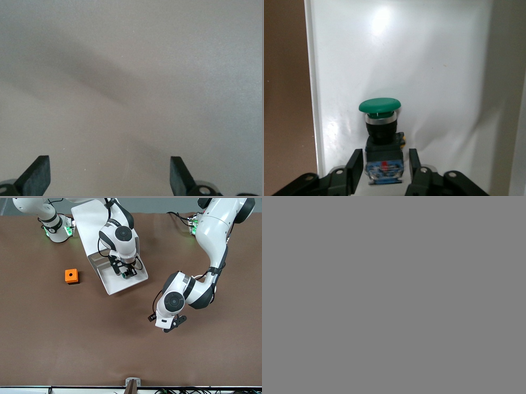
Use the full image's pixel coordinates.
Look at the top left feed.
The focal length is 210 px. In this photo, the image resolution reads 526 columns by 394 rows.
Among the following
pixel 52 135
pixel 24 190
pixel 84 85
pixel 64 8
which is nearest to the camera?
pixel 24 190

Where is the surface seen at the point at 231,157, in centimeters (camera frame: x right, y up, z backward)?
(13.2, -7.8, -27.6)

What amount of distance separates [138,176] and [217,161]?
0.355 ft

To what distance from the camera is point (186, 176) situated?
4.92 inches

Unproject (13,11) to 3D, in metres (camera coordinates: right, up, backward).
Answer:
(-0.137, 0.101, -0.229)

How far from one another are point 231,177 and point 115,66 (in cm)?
21.5

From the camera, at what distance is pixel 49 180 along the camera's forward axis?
0.503 feet

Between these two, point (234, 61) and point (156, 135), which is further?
point (156, 135)

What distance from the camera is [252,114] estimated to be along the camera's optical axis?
0.840 feet

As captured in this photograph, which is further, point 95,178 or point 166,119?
point 95,178

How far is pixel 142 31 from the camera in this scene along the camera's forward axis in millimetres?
230

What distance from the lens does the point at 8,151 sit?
28.9 cm

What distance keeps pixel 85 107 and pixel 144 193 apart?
0.500ft

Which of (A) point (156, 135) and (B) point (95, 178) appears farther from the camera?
(B) point (95, 178)

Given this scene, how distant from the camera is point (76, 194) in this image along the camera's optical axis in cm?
30.8

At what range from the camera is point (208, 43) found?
0.231m

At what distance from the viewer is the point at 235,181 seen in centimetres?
28.7

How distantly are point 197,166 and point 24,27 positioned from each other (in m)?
0.282

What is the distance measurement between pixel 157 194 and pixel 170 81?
0.550ft

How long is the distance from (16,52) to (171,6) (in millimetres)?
191

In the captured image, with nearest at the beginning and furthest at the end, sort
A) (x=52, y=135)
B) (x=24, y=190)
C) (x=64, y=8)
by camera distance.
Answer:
1. (x=24, y=190)
2. (x=64, y=8)
3. (x=52, y=135)

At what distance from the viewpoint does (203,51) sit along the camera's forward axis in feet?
0.769

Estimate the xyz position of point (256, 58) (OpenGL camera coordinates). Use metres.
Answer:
(0.142, 0.045, -0.234)
